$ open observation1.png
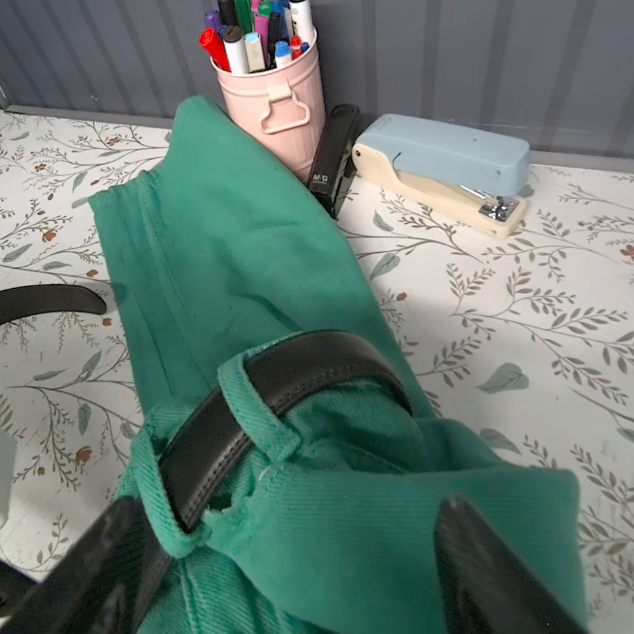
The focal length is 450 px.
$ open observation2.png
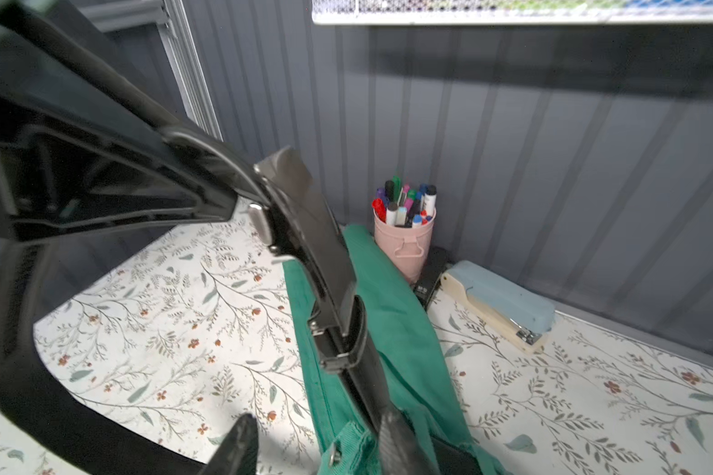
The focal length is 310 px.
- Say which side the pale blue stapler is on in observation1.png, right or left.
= right
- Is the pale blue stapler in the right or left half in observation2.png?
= right
